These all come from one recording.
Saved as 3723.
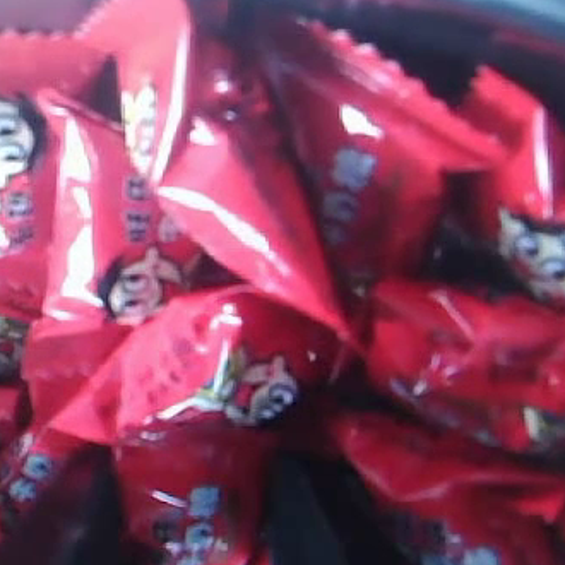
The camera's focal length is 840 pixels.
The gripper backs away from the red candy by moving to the left.
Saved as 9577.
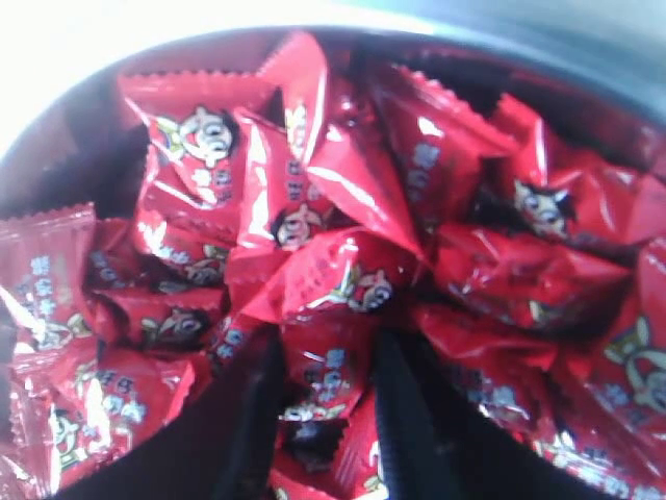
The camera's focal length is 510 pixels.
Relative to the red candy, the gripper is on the left.
